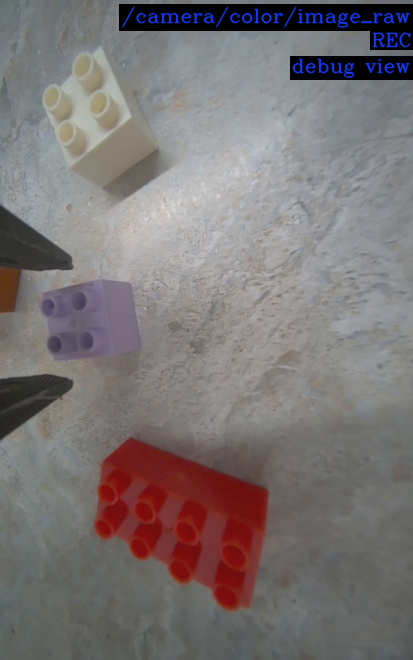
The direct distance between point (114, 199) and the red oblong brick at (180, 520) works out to 14 centimeters.
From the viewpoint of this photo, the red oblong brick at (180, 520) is 9 centimeters away.
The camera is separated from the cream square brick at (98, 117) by 9 centimeters.
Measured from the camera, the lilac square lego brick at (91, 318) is 9 centimeters away.
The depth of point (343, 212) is 8 centimeters.
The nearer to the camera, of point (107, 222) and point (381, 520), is point (381, 520).
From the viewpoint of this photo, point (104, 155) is 10 centimeters away.
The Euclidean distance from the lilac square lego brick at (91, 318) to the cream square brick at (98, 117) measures 8 centimeters.
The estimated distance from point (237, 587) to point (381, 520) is 5 centimeters.
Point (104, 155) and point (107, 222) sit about 3 centimeters from each other.
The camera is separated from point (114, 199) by 11 centimeters.
